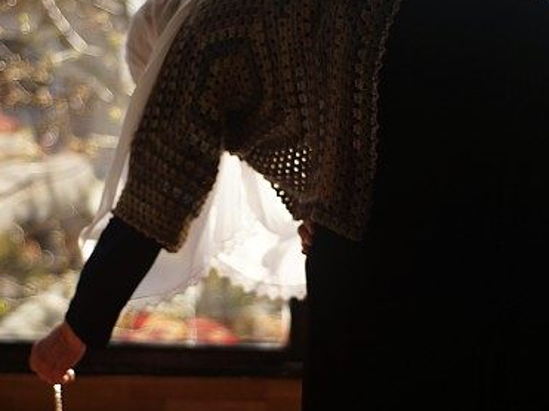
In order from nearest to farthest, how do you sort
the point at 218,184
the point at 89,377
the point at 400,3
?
the point at 400,3 → the point at 218,184 → the point at 89,377

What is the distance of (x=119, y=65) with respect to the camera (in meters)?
3.57

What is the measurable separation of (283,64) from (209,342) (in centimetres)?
157

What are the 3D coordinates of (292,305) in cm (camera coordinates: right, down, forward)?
(5, 26, 350)

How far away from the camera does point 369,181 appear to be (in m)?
2.08

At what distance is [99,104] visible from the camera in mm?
3569

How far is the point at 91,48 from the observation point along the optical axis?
357 centimetres

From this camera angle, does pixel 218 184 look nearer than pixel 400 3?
No

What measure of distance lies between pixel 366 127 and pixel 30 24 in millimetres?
1757

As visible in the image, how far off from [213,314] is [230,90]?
4.89 feet

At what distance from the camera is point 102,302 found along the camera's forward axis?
6.90 feet

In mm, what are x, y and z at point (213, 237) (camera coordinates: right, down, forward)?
(-117, 62, 2587)

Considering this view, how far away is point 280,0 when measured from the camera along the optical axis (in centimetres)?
211

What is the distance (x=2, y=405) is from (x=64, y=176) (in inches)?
24.8

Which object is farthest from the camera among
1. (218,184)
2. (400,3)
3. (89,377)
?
(89,377)

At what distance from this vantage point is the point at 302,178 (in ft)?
7.12

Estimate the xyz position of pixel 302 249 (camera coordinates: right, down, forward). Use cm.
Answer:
(5, 8, 236)

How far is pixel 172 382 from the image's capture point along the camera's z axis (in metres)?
3.52

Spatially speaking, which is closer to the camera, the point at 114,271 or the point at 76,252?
the point at 114,271

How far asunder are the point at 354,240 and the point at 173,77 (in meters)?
0.38

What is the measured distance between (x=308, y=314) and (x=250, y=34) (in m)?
0.47

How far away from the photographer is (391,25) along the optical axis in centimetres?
205

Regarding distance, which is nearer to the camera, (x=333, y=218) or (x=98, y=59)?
(x=333, y=218)
